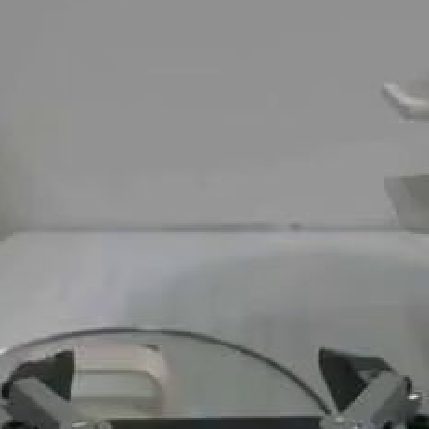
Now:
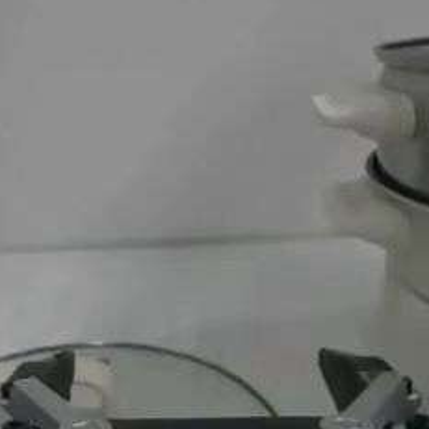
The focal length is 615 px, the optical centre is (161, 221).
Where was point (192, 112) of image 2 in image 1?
[242, 94]
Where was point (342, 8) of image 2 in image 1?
out of view
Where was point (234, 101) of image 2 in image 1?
[287, 84]
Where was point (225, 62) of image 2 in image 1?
[280, 43]
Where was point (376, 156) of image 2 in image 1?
out of view
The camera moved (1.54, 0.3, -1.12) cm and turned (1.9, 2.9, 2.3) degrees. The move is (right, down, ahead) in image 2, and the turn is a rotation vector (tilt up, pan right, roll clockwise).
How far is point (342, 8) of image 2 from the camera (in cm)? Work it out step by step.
Same point in image 1: out of view, so can't triangulate
Depth ≈ 62.5 cm
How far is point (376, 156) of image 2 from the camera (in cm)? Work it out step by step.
Same point in image 1: out of view, so can't triangulate
Depth ≈ 38.0 cm
